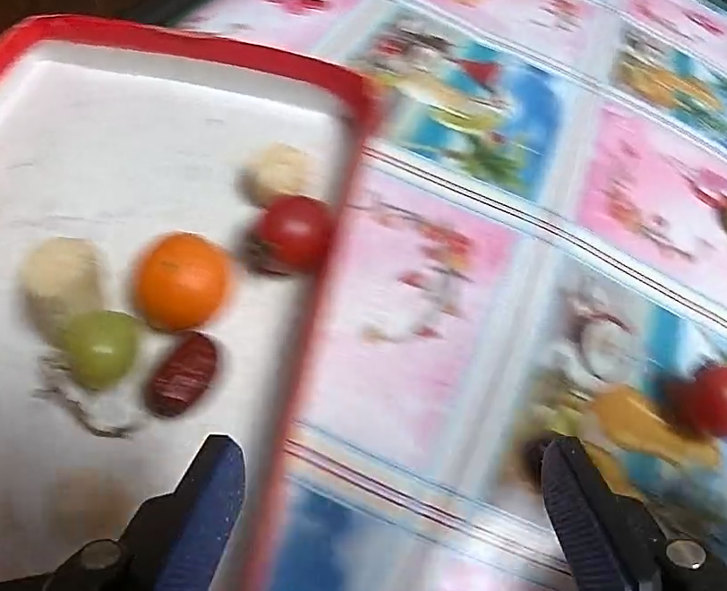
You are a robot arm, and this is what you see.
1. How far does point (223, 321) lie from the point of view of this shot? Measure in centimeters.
20.2 centimeters
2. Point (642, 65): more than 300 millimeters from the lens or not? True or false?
true
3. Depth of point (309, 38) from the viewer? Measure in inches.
12.0 inches
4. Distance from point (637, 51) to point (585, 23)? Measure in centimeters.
4.7 centimeters
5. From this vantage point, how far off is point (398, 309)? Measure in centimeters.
22.5 centimeters
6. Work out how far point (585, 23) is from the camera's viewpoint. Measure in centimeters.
37.8 centimeters
